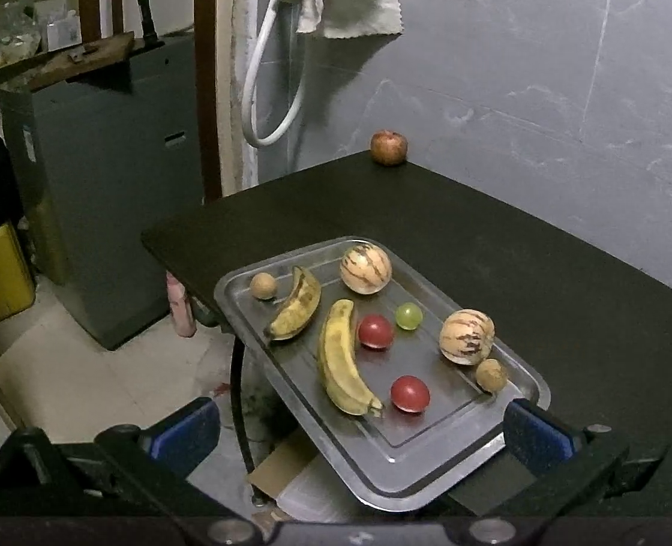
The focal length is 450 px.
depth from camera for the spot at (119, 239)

123.2 centimeters

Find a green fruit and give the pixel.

(408, 315)

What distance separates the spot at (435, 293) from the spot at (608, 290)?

26.4 centimeters

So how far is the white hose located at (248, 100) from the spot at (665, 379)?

76.0 centimeters

